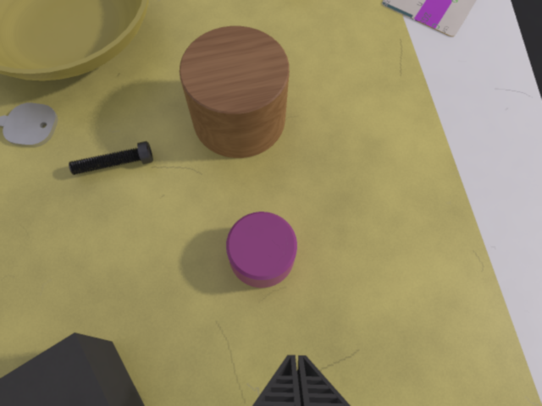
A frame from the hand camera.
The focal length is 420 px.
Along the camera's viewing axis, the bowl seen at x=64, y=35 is 26.9 centimetres out.
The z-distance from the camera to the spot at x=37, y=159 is 24.0 centimetres.
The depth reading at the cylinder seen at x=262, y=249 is 20.0 centimetres.
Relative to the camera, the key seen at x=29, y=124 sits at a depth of 24.5 centimetres.
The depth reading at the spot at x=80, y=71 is 23.7 centimetres.
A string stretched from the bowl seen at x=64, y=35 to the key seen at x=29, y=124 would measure 6.6 centimetres.
